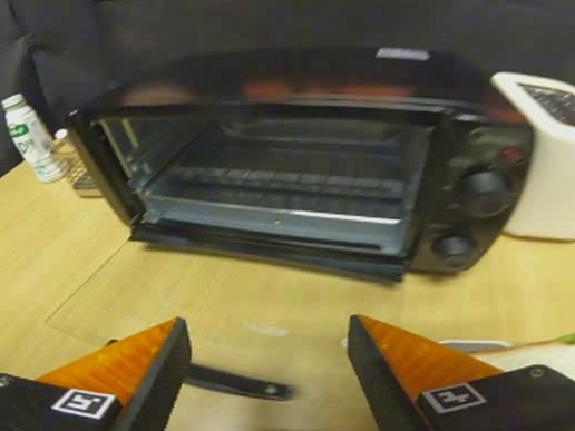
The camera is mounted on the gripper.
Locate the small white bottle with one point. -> (29,138)
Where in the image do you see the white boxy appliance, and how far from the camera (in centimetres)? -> (568,158), 25 cm
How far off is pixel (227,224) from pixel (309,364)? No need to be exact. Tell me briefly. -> Roughly 18 cm in a straight line.
